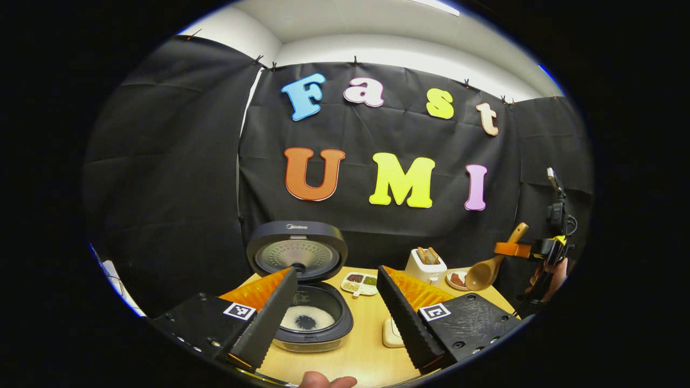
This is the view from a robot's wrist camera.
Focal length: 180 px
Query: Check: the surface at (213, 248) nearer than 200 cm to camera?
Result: Yes
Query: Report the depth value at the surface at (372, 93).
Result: About 77.5 cm
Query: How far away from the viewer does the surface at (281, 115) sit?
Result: About 82.4 cm
